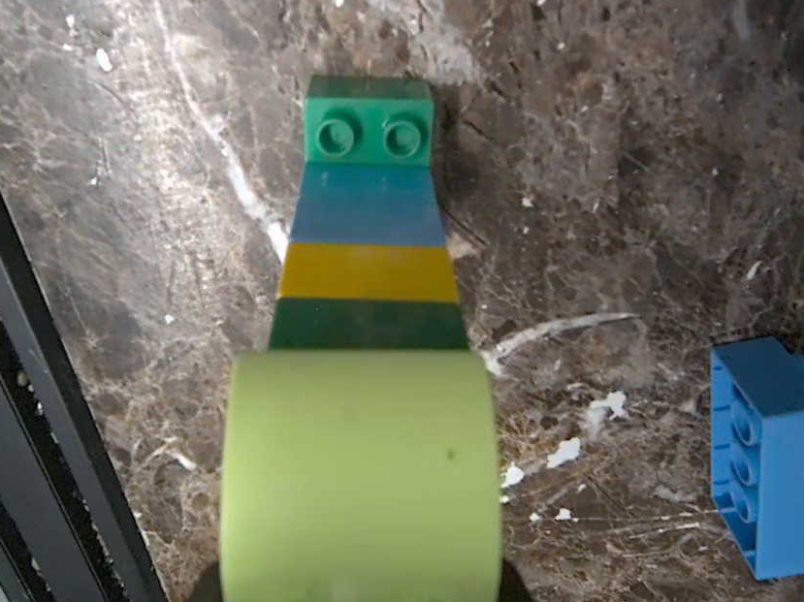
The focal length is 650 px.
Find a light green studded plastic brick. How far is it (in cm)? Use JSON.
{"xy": [363, 513], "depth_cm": 7.3}
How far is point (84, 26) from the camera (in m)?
0.17
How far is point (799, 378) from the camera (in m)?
0.19
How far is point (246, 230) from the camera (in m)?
0.19
